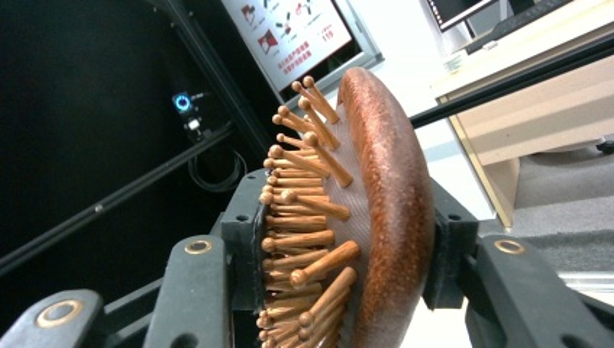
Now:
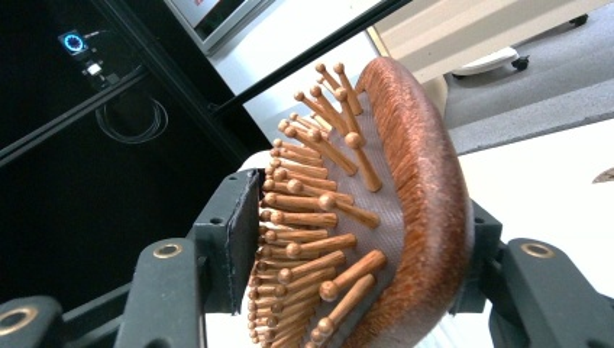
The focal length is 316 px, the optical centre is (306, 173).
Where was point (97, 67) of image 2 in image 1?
[196, 123]
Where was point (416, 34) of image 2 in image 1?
[494, 116]
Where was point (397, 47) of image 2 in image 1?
[473, 126]
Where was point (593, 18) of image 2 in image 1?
out of view
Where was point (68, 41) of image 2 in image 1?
[179, 101]
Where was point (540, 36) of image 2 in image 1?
out of view
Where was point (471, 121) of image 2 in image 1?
[548, 202]
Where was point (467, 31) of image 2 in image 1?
[550, 118]
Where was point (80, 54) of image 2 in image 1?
[185, 112]
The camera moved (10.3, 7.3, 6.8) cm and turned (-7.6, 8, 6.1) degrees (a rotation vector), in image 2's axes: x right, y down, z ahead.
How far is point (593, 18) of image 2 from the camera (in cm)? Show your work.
Match in image 1: out of view, so can't triangulate
Depth ≈ 145.6 cm
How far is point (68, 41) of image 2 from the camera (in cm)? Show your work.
Match in image 1: (179, 101)
Lens distortion: small
Without the rotation = (179, 101) rotated by (7.6, -8, -6.1) degrees = (108, 66)
Disparity in x = 108 - 68 = 40 px
Pixels from centre = 108 - 306 = -198 px
Depth = (focal length · move right - pixels from centre · move ahead) / disparity = (316 · 10.3 - (-198) · 6.8) / 40 = (3254.8 - (-1346.4)) / 40 = 4601.2 / 40 = 115.0 cm
